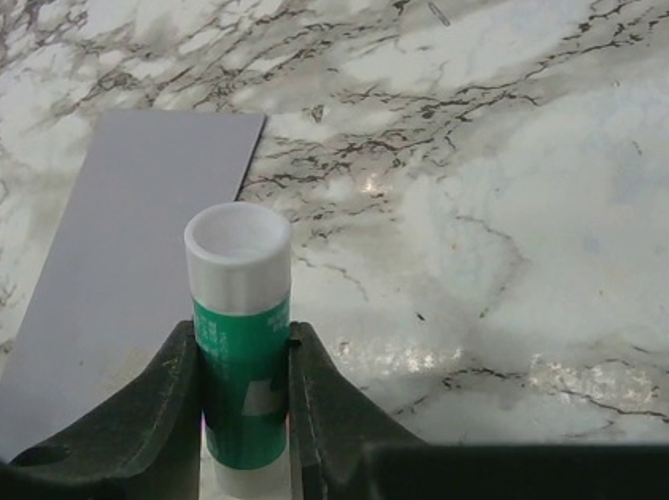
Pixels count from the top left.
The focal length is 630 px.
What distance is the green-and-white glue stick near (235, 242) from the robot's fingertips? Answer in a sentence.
Measured from the fingertips, the green-and-white glue stick near (235, 242) is 4 cm away.
